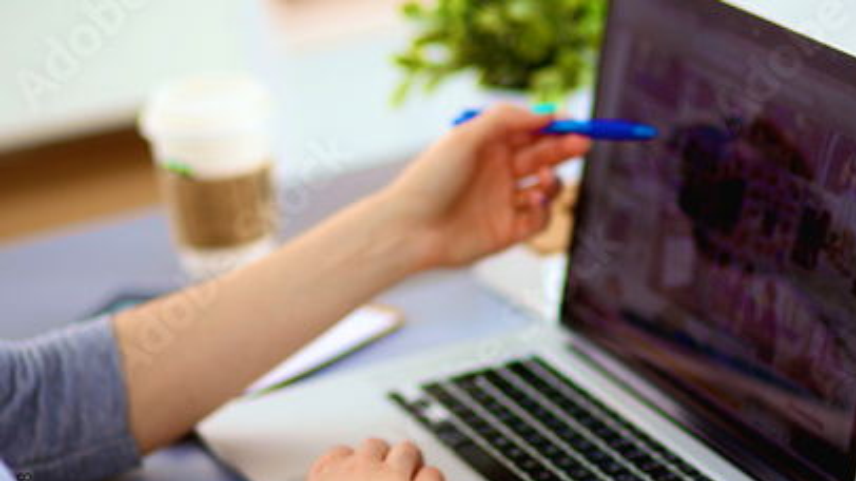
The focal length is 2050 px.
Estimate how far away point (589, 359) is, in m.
1.266
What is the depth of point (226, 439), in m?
1.210
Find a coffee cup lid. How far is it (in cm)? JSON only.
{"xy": [207, 108], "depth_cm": 141.9}
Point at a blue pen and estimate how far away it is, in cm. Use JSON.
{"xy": [591, 129], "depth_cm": 123.7}
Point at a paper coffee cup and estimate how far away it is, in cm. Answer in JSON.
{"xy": [214, 169], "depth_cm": 140.9}
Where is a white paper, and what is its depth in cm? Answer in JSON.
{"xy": [332, 344], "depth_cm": 132.3}
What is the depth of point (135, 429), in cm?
119.5
